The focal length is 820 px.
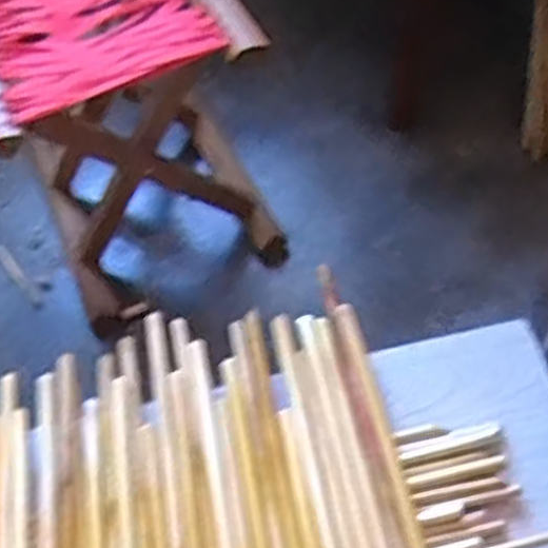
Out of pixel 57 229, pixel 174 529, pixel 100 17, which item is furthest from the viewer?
pixel 57 229

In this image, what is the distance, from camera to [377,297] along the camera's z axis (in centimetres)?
93.0

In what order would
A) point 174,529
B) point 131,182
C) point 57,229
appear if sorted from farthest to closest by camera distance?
point 57,229
point 131,182
point 174,529

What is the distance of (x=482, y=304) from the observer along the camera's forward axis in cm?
90.6

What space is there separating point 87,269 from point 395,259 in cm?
35.0

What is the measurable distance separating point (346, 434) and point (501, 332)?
0.129 m

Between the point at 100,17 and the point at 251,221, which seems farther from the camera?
the point at 251,221

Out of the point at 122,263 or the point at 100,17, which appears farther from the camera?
the point at 122,263

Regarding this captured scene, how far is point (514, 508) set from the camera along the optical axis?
480 mm

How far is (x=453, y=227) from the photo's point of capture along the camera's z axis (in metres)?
0.960

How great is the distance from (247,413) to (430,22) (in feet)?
2.087

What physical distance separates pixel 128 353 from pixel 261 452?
115 millimetres

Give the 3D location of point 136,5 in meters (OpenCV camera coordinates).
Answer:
(-0.133, -0.260, 0.801)

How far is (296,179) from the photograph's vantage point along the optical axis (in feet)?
3.339

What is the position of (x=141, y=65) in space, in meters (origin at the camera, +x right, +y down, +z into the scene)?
(-0.118, -0.186, 0.737)

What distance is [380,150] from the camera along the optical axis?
40.43 inches

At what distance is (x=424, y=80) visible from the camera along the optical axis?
1023 millimetres

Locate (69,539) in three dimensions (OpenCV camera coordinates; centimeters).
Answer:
(-11.9, 15.3, 48.2)

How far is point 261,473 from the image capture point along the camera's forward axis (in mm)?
496

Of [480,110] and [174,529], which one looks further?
[480,110]

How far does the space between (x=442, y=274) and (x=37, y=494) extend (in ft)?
1.833

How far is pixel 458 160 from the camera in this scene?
3.283ft

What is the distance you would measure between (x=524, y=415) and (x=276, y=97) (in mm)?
684
